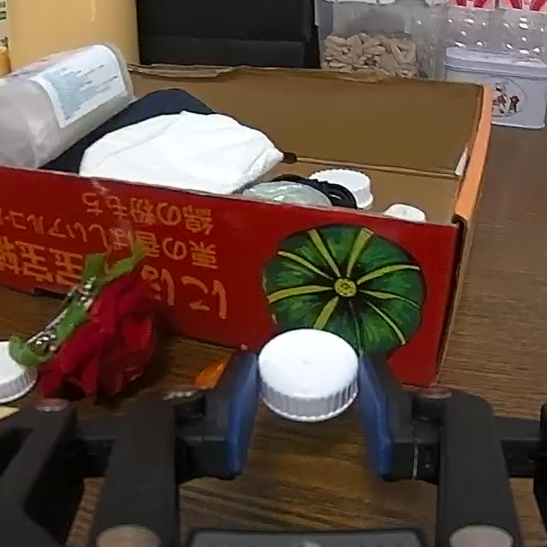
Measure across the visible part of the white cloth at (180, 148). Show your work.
Real size: about 9.2 cm
Edge pixels: (100, 138), (278, 162)
Size in pixels = sqrt((278 - 100)^2 + (162 - 138)^2) = 180 px
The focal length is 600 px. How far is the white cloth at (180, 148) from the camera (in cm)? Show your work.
Distance = focal length * real size / size in pixels = 600 * 9.2 / 180 = 30.7 cm
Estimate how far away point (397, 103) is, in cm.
40.6
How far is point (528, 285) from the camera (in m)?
0.29
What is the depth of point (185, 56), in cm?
64.5
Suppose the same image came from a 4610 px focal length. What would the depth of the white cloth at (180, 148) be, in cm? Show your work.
Distance = focal length * real size / size in pixels = 4610 * 9.2 / 180 = 235.6 cm
